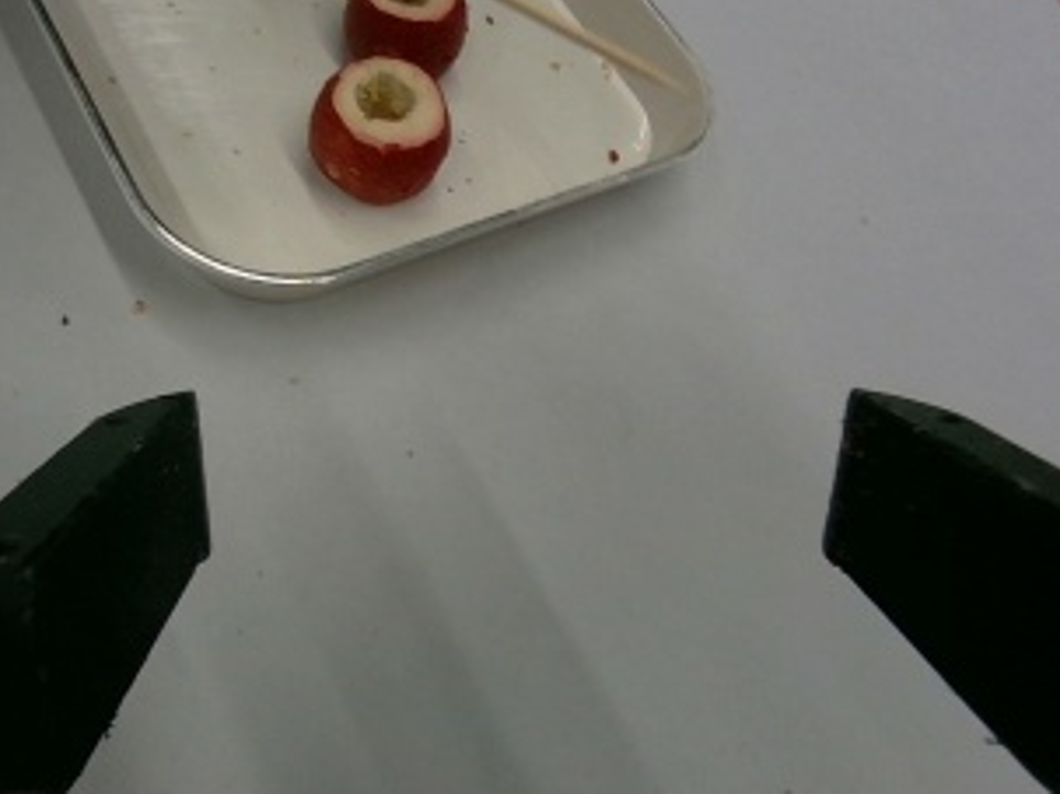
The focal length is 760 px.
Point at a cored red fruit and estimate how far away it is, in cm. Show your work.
Position in the image: (379, 120)
Edge pixels: (349, 190), (412, 65)
Size in the image = √((412 - 349)² + (190 - 65)²) = 140 px
Real size ≈ 3.1 cm
Depth = focal length × real size / size in the image = 760 × 3.1 / 140 = 16.8 cm
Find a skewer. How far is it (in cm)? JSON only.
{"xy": [641, 64], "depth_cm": 21.2}
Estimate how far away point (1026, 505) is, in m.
0.067
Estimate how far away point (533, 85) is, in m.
0.205
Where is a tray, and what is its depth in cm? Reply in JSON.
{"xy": [197, 40], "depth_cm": 17.9}
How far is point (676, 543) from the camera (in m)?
0.162
